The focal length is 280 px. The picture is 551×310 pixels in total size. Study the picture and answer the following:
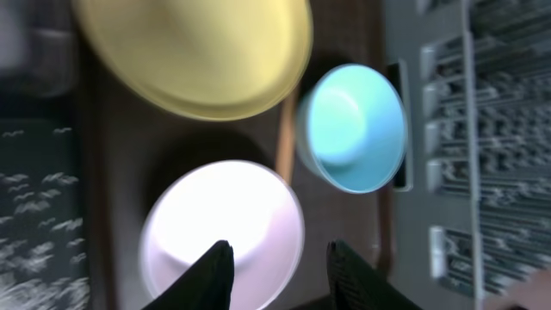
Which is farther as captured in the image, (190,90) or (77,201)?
(190,90)

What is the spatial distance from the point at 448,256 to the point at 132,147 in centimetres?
32.0

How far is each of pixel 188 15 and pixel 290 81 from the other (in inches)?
4.07

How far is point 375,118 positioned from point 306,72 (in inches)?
3.53

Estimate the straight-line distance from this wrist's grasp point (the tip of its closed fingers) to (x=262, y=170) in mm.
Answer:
126

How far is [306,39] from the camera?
0.264 m

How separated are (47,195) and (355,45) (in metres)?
0.319

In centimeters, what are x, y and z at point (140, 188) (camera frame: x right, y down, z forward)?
(-10.7, 2.6, 21.8)

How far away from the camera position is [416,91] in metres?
0.301

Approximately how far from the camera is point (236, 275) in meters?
0.241

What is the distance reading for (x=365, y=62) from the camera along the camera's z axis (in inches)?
12.86

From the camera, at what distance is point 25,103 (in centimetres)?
18.4

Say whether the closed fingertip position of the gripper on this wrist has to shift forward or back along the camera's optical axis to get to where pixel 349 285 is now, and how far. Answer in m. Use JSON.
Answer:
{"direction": "back", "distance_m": 0.025}

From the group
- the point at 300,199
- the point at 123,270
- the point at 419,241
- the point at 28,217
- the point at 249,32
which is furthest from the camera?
the point at 419,241

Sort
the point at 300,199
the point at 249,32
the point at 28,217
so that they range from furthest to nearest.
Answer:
the point at 300,199
the point at 249,32
the point at 28,217

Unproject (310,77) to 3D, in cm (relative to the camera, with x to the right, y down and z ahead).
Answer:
(3.4, -8.2, 29.2)

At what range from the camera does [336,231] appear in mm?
306

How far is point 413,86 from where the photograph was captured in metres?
0.304

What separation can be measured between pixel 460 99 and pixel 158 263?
0.302m

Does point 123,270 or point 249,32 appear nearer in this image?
point 123,270

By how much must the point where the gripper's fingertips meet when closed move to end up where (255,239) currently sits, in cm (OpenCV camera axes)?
(-1.9, 4.1, 15.4)

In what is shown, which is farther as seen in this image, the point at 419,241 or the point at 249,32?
the point at 419,241

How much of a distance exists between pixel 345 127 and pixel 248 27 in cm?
14.5

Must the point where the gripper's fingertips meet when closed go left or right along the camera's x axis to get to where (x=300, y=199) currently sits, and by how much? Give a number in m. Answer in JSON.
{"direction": "right", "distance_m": 0.024}

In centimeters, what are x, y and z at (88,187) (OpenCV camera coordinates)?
(-13.8, 2.3, 20.2)

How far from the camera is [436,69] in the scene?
0.932 feet

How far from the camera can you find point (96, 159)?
20.5 centimetres
